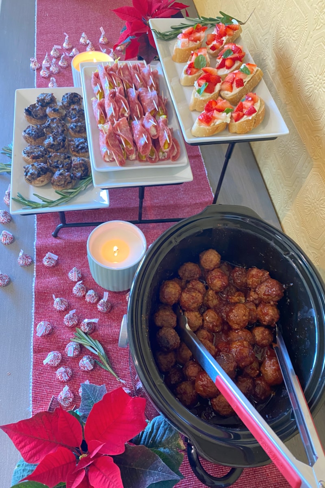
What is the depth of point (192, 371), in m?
0.66
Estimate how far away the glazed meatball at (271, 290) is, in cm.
71.5
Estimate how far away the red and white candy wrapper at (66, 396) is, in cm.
77.9
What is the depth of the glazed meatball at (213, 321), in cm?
72.2
